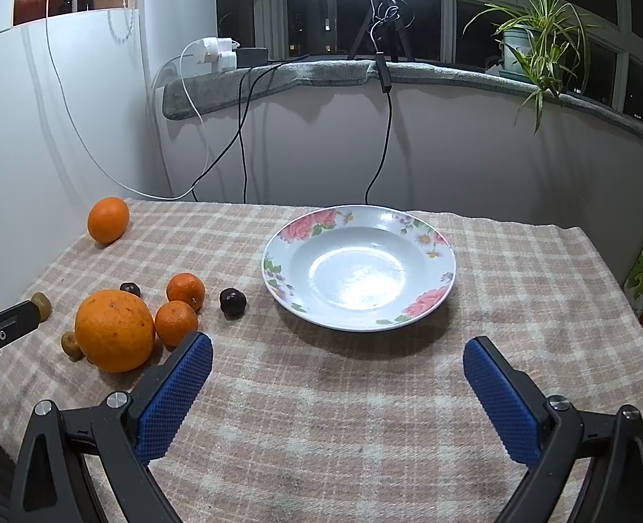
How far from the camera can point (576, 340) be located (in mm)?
199

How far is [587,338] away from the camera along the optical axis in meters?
0.20

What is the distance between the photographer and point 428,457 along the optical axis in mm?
152

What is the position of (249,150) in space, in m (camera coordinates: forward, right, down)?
(0.546, -0.140, -0.212)

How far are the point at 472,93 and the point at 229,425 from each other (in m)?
0.53

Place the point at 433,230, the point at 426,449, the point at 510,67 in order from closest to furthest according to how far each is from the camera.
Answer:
the point at 426,449, the point at 433,230, the point at 510,67

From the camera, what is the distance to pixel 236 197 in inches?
24.37

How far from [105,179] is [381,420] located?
0.58m

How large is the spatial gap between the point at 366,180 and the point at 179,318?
414 millimetres

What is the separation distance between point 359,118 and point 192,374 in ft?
1.57

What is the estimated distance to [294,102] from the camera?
1.547ft

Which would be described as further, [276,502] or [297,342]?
[297,342]

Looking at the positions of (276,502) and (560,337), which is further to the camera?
(560,337)

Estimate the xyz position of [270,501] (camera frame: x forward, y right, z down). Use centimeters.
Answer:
(13.6, -3.2, 14.3)

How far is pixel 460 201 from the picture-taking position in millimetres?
512

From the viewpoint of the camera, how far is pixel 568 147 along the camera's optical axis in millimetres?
384

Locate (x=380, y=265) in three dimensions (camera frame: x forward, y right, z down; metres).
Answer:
(0.298, 0.059, 0.004)

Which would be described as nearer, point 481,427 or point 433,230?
point 481,427

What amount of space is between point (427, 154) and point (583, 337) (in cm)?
38.4

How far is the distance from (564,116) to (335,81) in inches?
16.07

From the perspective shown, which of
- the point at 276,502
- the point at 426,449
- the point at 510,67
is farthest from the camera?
the point at 510,67

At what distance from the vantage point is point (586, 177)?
0.40m

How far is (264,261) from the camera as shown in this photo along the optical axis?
269 millimetres
